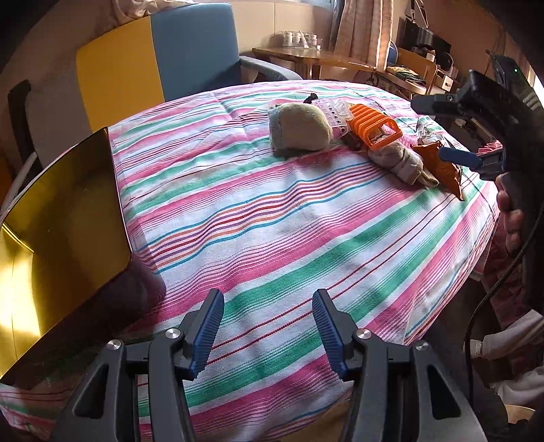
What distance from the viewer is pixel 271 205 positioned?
187 mm

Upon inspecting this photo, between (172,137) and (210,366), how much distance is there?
0.979 ft

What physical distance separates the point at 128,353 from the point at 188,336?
2.9 centimetres

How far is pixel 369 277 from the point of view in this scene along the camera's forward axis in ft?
0.481

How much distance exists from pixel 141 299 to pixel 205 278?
0.050 metres

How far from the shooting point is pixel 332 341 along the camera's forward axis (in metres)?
0.079

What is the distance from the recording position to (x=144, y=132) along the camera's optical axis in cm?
27.7

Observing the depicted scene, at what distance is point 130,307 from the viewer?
110mm

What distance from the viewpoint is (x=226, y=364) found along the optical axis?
0.114 meters

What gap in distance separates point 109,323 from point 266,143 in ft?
0.836

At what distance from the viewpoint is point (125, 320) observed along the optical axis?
11.4cm

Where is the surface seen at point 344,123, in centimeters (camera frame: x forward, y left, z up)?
(23.6, -10.3, 15.2)

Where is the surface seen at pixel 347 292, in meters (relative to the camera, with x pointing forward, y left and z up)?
(0.141, -0.058, -0.040)

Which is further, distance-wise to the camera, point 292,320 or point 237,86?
point 237,86

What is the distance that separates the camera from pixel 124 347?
6.4 centimetres

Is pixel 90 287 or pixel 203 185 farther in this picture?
pixel 203 185

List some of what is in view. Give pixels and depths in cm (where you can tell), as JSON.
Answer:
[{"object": "striped cloth", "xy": [272, 218], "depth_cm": 17.9}, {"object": "gold tin box", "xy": [65, 218]}]

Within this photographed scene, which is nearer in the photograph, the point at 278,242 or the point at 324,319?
the point at 324,319
